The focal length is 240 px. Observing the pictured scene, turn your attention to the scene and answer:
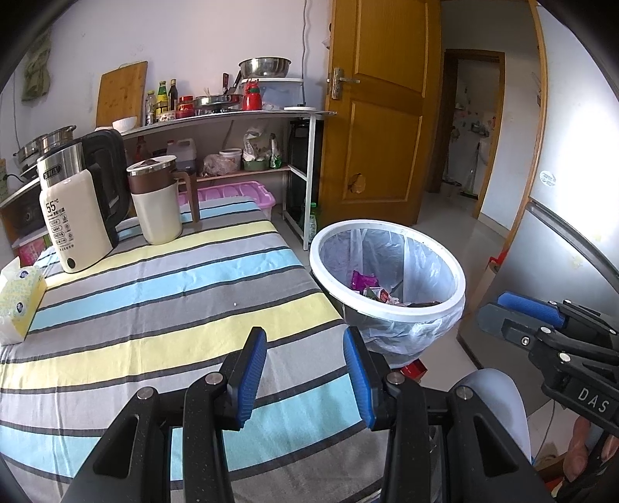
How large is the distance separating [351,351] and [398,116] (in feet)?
4.83

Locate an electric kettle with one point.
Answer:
(77,217)

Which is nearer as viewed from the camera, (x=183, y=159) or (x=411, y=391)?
(x=411, y=391)

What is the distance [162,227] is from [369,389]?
0.38m

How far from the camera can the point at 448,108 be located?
78.99 inches

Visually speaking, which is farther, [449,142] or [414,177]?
[449,142]

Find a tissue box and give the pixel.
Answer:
(19, 298)

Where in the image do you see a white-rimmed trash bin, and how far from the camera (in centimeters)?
(406,310), 24.7 centimeters

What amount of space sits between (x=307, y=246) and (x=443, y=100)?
257.0cm

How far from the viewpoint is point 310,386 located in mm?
182

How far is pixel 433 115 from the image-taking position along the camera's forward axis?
1149mm

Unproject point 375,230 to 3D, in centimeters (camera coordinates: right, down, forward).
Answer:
(13.2, -7.6, 43.8)

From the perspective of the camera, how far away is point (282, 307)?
0.835 feet

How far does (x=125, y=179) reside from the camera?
282 millimetres

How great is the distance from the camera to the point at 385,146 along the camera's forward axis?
120.7 centimetres

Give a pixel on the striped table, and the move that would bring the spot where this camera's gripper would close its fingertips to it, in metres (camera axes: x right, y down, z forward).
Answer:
[174, 294], offset (-0.160, -0.006, 0.126)

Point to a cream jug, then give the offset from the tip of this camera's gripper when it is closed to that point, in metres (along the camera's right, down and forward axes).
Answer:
(157, 201), offset (-0.230, -0.141, 0.172)

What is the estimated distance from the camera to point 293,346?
0.704ft

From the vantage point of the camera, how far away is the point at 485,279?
868mm

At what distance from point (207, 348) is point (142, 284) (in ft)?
0.50

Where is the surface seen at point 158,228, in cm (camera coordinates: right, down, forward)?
(-24.3, -6.8, 33.0)
